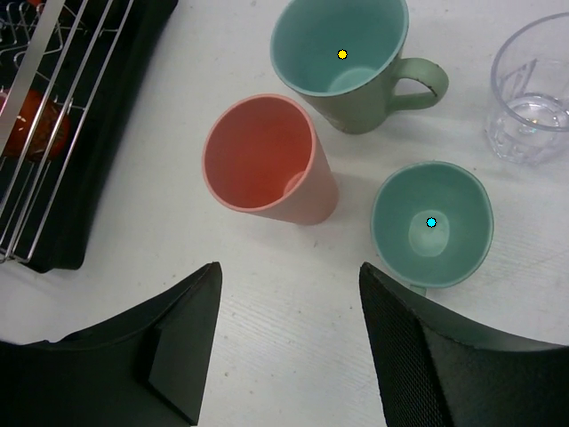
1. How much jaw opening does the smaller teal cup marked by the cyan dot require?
8.5cm
